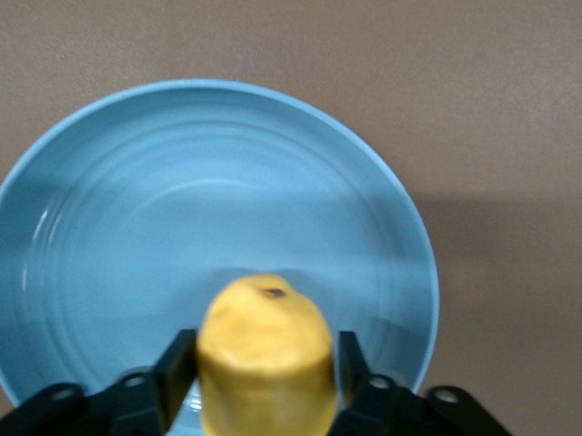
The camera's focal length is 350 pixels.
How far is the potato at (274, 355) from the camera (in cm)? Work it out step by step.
Real size: about 5.5 cm
Endpoints: (195, 355), (332, 355)
Size in the image = 332 - 195 = 137 px
Depth = focal length * real size / size in the image = 350 * 5.5 / 137 = 14.1 cm
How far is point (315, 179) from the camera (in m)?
0.157
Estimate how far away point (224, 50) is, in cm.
15.3
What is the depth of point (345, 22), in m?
0.150
